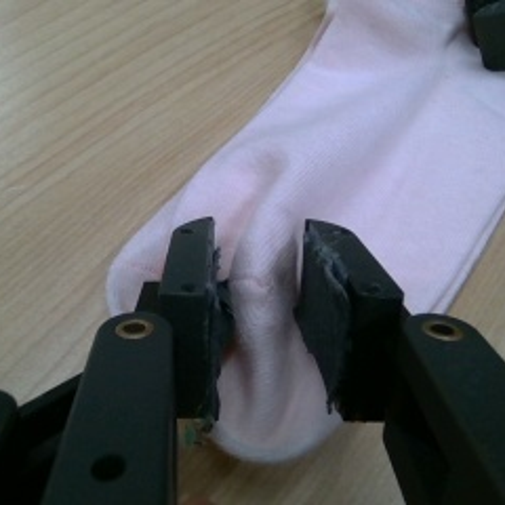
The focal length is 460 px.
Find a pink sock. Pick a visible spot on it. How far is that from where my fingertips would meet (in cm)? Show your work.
Where the fingertips would meet: pixel (253, 283), depth ≈ 11.4 cm
Pink sock: pixel (390, 146), depth ≈ 13.1 cm
Forward = object depth − fingertip depth = 13.1 − 11.4 = 1.7 cm
Right of the fingertips ≈ 4.1 cm
Down from the fingertips ≈ -3.8 cm
Straight-line distance = √(forward² + right² + down²) = √(1.7² + 4.1² + (-3.8)²) = 5.8 cm
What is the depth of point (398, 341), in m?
0.069
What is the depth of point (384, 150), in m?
0.129
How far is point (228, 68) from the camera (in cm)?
15.6
